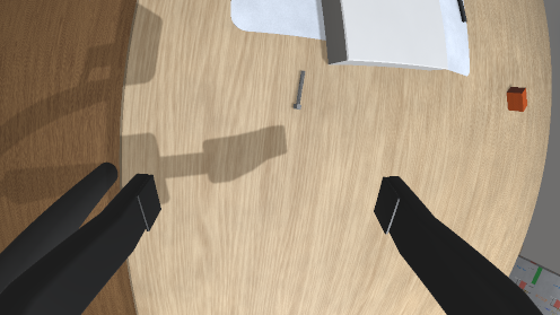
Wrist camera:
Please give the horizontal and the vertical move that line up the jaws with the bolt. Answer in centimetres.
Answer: 1.9 centimetres right; 2.3 centimetres up
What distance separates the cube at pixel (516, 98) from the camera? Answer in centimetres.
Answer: 24.5 centimetres
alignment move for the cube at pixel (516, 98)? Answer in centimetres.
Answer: 37.5 centimetres right; 2.3 centimetres up
